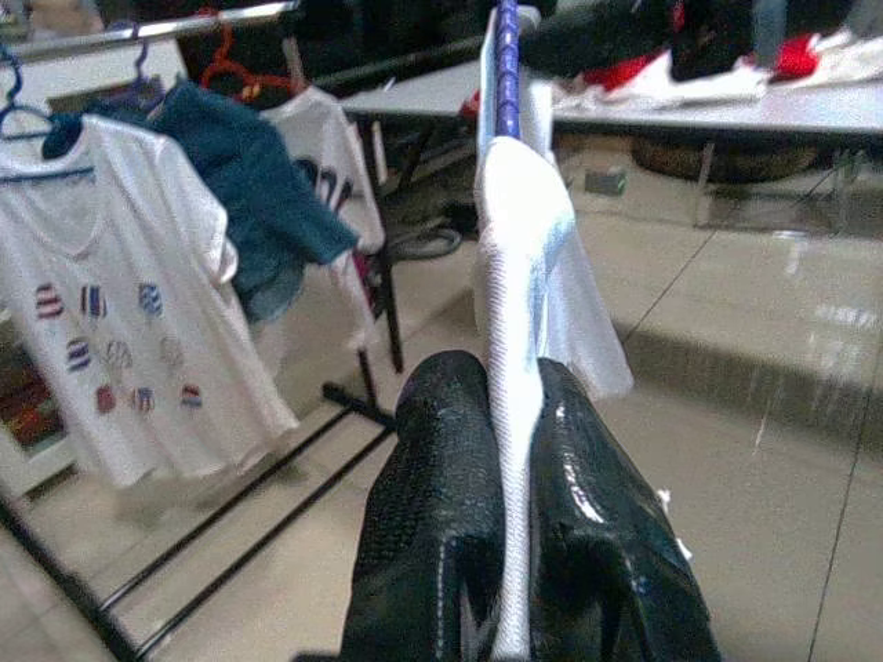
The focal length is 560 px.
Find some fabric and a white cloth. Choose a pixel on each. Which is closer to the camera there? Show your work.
Fabric: at (451, 479), depth: about 6.3 cm
White cloth: at (117, 261), depth: about 78.3 cm
Compare the depths: 6.3 < 78.3
Closer: fabric
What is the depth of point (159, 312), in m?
0.82
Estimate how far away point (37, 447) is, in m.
1.21
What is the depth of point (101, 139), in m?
0.70
